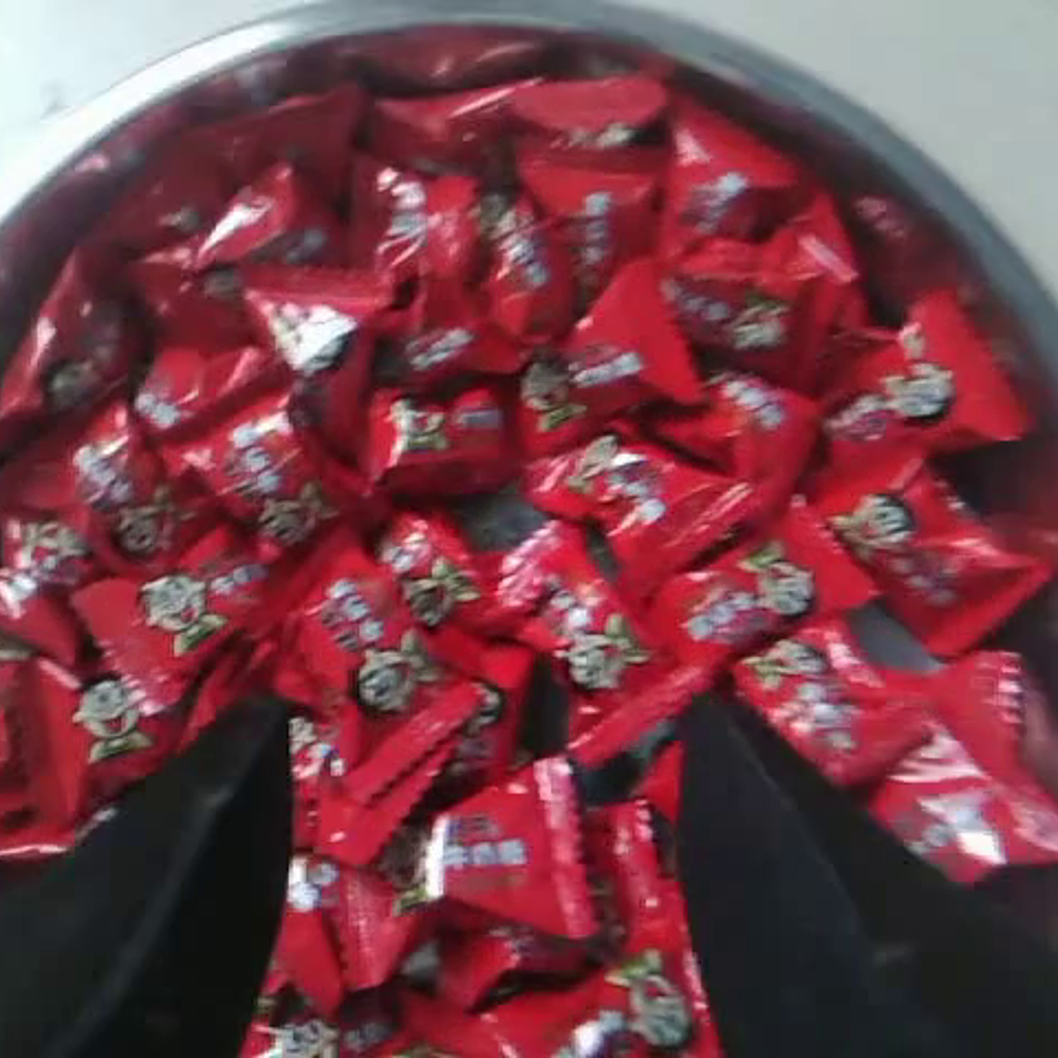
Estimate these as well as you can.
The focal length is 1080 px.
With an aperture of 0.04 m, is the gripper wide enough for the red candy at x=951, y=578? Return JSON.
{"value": true}
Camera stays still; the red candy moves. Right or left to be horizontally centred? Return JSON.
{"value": "left"}
